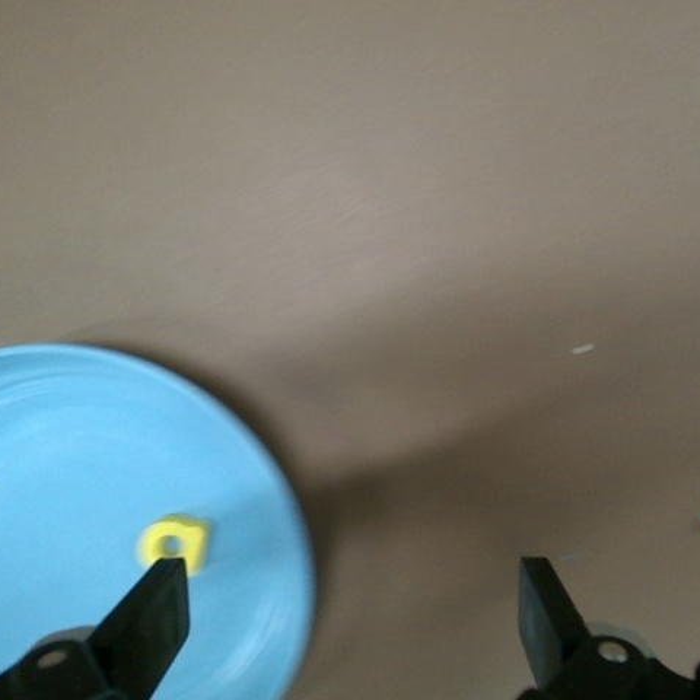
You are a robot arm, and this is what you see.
Question: Work out how far left or right the blue plate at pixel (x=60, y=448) is from the claw. Answer in a sentence.
Answer: For the fingers to line up with the blue plate, the hand should shift 129 millimeters to the left.

Question: Along the line the hand is pointing, how far ahead of the fingertips does the blue plate lie? Answer in a sentence.
Answer: Moving straight along its axis, the tool tip reaches the level of the blue plate after 74 millimeters.

Question: Tell me whether the blue plate is above or below the gripper axis in the wrist view, and how far. Answer in a sentence.
Answer: The up/down move of the end effector in its own frame that lines it up with the blue plate is 17 millimeters up.

